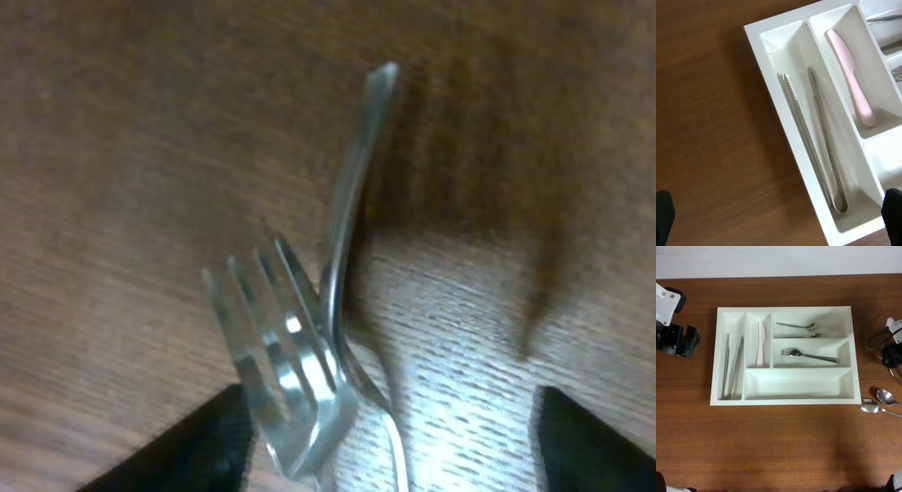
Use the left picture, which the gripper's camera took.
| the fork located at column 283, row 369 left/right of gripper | left |
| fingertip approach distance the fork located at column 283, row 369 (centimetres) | 1.3 |
